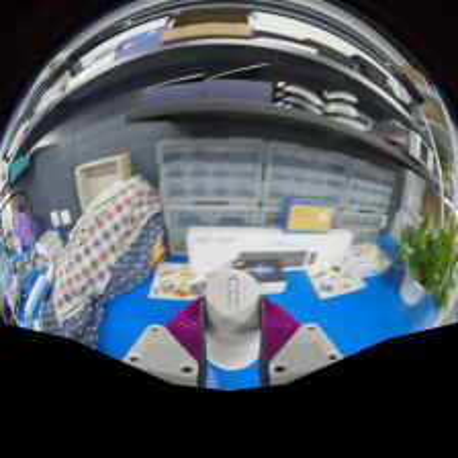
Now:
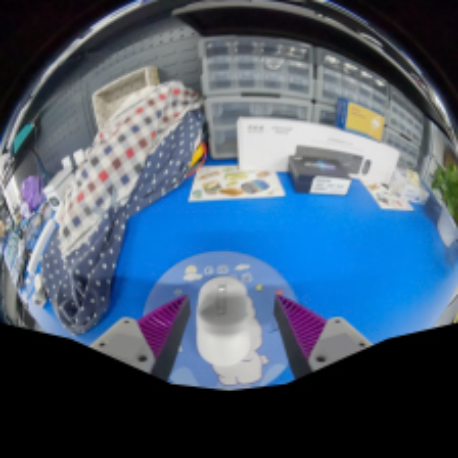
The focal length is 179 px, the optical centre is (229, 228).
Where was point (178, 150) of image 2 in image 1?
[141, 254]
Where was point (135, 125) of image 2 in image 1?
[108, 230]
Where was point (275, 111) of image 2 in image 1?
[223, 218]
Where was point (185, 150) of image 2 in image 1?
[146, 255]
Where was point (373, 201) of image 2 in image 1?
[313, 292]
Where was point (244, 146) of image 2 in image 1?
[194, 253]
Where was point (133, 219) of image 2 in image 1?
[109, 305]
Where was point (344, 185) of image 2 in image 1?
[280, 285]
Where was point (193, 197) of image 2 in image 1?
[152, 294]
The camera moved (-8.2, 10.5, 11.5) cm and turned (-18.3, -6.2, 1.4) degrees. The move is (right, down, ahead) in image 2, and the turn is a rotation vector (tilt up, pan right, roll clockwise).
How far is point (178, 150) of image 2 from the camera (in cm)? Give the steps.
Same point in image 1: (141, 254)
Lens distortion: too large to triangulate
Depth ≈ 36.6 cm
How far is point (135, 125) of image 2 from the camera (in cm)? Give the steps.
Same point in image 1: (108, 230)
Lens distortion: too large to triangulate
Depth ≈ 29.1 cm
